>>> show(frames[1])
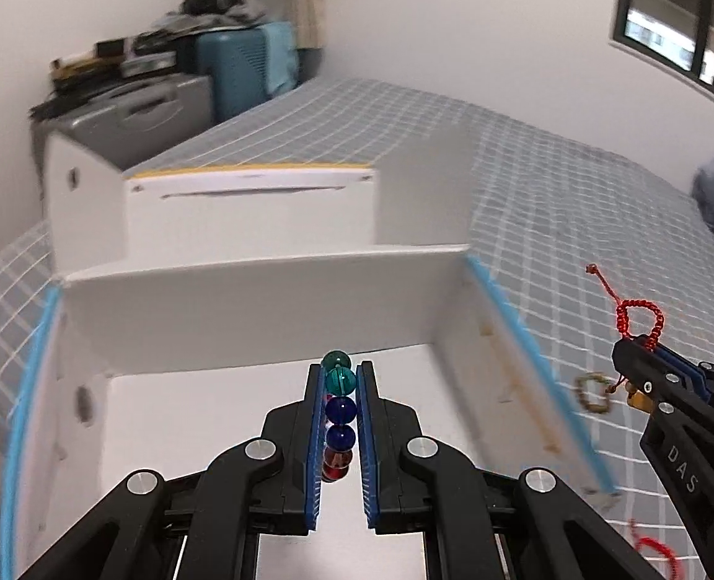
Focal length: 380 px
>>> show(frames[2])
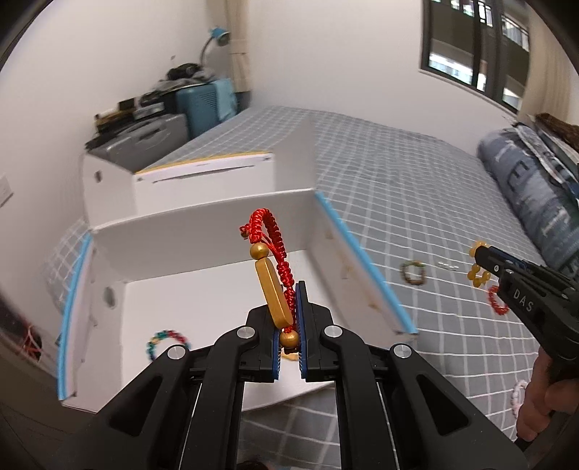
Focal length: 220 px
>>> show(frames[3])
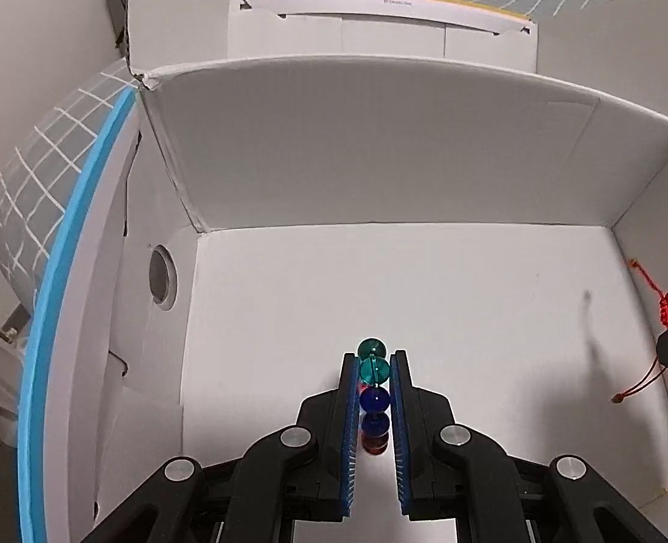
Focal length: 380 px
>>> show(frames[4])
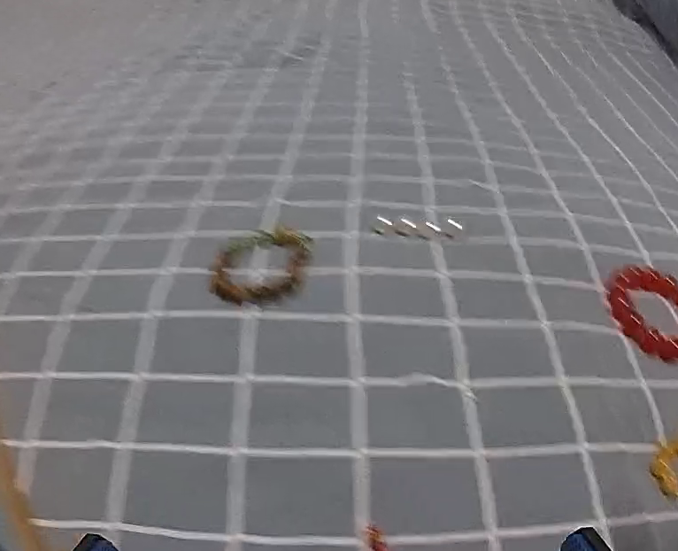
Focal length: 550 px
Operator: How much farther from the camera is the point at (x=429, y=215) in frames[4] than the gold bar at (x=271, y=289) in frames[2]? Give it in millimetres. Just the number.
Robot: 258
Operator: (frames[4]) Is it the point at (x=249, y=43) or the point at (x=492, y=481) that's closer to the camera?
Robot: point at (x=492, y=481)
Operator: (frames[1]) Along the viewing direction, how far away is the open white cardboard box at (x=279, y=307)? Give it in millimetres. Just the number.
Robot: 300
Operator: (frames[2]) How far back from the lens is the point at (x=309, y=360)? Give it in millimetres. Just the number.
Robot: 67
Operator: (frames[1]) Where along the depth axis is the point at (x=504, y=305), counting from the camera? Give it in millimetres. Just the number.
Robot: 274
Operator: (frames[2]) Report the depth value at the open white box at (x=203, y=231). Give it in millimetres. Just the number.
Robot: 294
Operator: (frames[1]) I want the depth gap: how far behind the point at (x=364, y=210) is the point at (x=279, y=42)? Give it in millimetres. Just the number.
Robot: 472
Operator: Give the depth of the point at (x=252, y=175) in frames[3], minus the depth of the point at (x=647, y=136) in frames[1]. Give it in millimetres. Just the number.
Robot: -720
